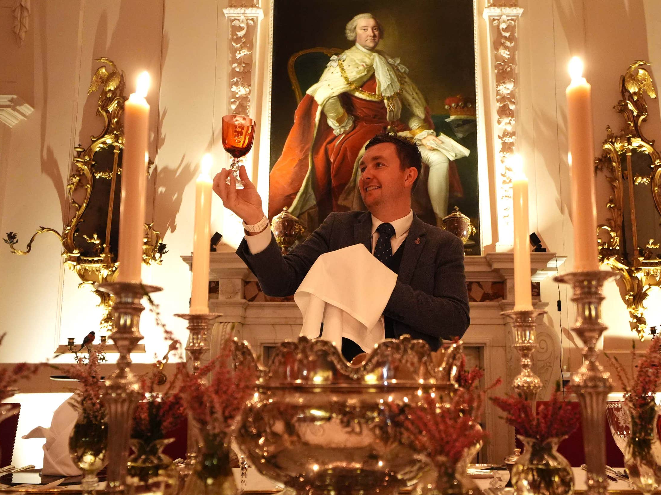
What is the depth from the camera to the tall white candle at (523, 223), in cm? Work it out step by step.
Edges: (521, 157), (524, 311)
Actual size across the view ≈ 30.9 cm
Apparent size = √((524 − 521)² + (311 − 157)²) = 154 px
Focal length ≈ 610 px
Distance = focal length × actual size ÷ apparent size = 610 × 30.9 ÷ 154 = 122.4 cm
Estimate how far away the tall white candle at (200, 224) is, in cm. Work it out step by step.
Edges: (202, 157), (198, 314)
Actual size across the view ≈ 32.7 cm
Apparent size = √((202 − 198)² + (314 − 157)²) = 157 px
Distance = focal length × actual size ÷ apparent size = 610 × 32.7 ÷ 157 = 127.1 cm
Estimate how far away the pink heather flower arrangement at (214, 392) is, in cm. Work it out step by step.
Edges: (187, 412), (255, 359)
Actual size across the view ≈ 10.0 cm
Apparent size = √((255 − 187)² + (412 − 359)²) = 86 px
Distance = focal length × actual size ÷ apparent size = 610 × 10.0 ÷ 86 = 70.9 cm
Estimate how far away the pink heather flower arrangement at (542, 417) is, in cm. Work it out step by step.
Edges: (503, 418), (580, 416)
Actual size across the view ≈ 11.1 cm
Apparent size = √((580 − 503)² + (418 − 416)²) = 77 px
Distance = focal length × actual size ÷ apparent size = 610 × 11.1 ÷ 77 = 87.9 cm
